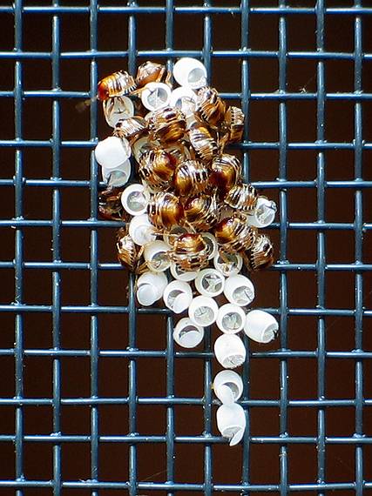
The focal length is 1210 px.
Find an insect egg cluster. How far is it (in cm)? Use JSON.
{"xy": [186, 214], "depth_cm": 4.4}
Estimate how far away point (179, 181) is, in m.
0.044
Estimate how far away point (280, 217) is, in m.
0.046
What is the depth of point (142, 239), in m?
0.045
